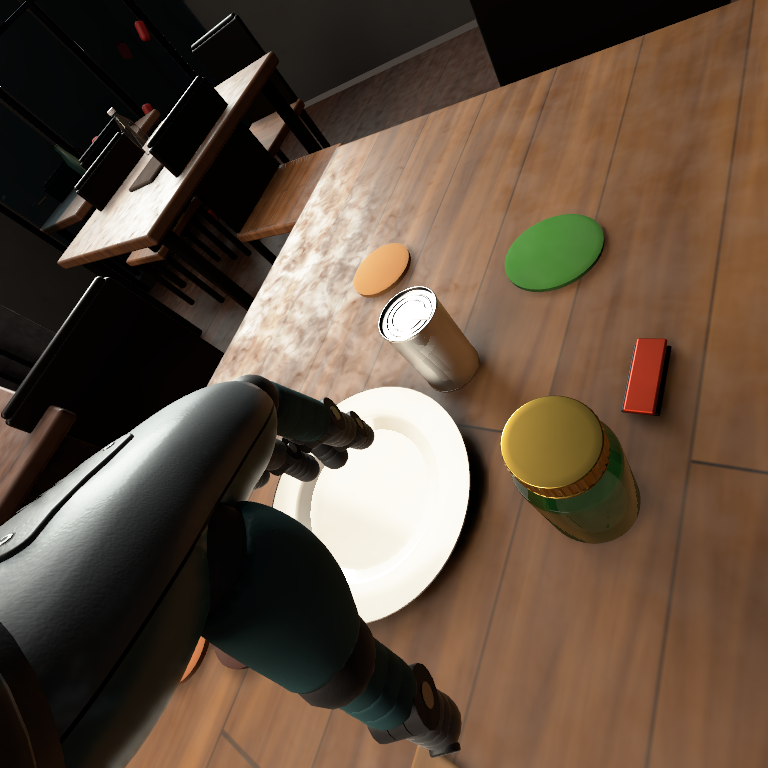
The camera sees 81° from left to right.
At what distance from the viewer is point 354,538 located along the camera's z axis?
0.479 metres

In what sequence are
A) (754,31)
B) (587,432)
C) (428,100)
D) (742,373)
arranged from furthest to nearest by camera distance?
(428,100) > (754,31) > (742,373) > (587,432)

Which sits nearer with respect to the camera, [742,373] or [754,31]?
[742,373]

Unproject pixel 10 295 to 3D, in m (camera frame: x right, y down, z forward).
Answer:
(-2.703, -0.640, 3.224)

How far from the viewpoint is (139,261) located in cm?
252.3

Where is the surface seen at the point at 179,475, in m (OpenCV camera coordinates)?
(-0.041, 0.018, 0.090)

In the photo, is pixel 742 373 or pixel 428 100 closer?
pixel 742 373

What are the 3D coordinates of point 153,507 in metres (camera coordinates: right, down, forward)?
(-0.042, 0.022, 0.081)

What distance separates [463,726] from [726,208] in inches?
20.65

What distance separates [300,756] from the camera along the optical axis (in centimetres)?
40.4

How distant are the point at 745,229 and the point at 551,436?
1.045 feet

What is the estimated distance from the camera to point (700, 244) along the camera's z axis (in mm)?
433

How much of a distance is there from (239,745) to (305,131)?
223.7 centimetres

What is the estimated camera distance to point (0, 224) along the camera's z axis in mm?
3152

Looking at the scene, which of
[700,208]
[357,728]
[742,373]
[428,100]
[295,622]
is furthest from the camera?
[428,100]

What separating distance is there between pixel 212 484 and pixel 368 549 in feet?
1.308

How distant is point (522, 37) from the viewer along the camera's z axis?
2.854 feet

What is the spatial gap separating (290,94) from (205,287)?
1.119 meters

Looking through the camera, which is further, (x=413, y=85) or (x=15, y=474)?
(x=413, y=85)

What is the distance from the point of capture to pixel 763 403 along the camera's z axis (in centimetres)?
34.3

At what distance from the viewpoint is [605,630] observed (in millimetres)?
329

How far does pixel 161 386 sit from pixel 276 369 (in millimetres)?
640

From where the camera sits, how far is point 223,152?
5.858ft
